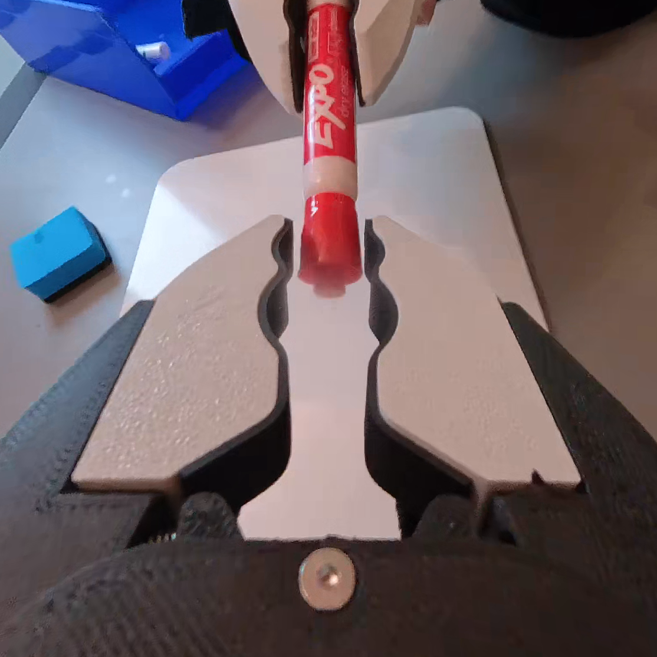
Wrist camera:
Prompt: How far is the whiteboard near (426,166) from where the picture was taken? (in millimeters)
Response: 284

Prompt: How far is point (485,92) from where the picture was taken? (in millimeters)
Response: 304

Prompt: How far is point (397,1) from where the picture was taken? (in millimeters)
Response: 139

